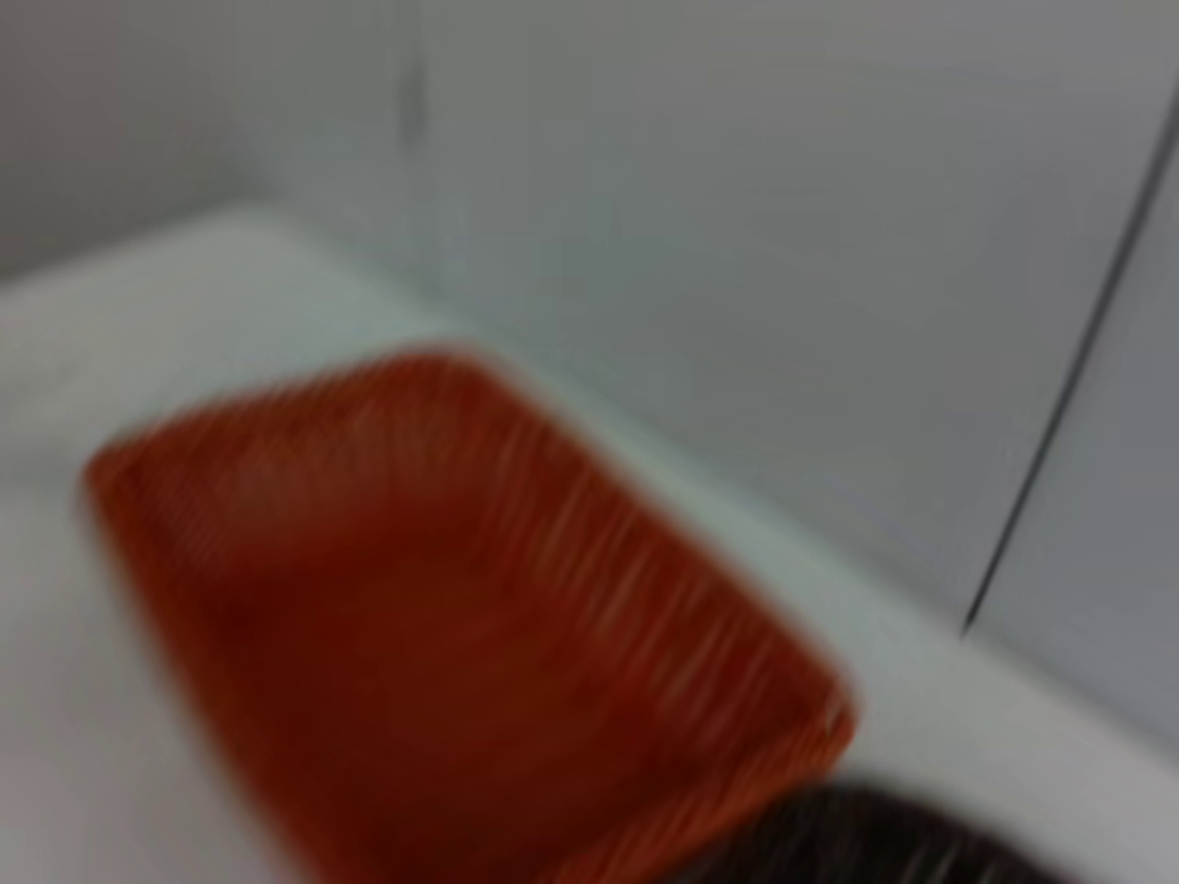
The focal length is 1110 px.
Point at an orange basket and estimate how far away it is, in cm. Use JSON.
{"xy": [463, 610], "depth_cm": 54.5}
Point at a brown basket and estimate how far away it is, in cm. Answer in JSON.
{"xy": [866, 838], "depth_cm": 42.9}
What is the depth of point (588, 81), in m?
0.58
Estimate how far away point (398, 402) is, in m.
0.56
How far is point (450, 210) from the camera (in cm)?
71.0
